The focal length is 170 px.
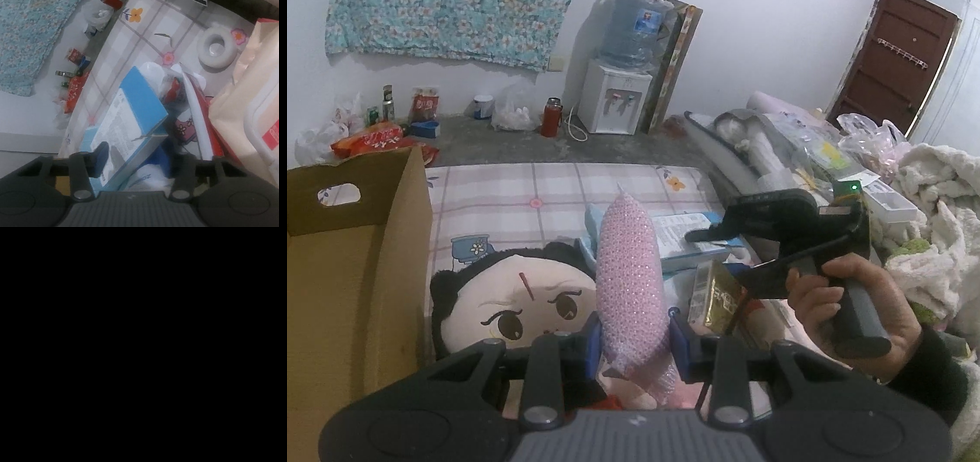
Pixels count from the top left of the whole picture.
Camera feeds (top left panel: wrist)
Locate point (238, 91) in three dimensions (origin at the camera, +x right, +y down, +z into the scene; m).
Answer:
(0.075, -0.016, 0.110)

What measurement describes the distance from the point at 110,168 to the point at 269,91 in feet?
0.541

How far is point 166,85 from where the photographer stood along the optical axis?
0.517ft

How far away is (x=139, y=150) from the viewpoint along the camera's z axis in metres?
0.137

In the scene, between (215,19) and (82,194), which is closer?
(82,194)

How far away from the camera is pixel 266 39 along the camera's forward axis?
3.58 inches

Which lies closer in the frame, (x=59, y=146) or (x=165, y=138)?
(x=165, y=138)

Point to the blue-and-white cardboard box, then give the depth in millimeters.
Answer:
[129,124], 146 millimeters

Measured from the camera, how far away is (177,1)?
20.5 centimetres

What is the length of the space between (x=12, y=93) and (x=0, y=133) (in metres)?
0.546

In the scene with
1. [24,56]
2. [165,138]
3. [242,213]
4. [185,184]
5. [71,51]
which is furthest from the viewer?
[71,51]

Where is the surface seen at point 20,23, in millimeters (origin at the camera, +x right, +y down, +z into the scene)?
(-1020, -767, 1018)

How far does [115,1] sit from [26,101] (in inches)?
52.90

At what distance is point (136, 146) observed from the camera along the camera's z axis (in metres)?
0.137

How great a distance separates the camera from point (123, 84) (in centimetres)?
16.3

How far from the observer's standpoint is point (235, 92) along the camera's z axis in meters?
0.113

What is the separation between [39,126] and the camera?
4.543 ft

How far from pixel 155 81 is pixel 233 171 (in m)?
0.111
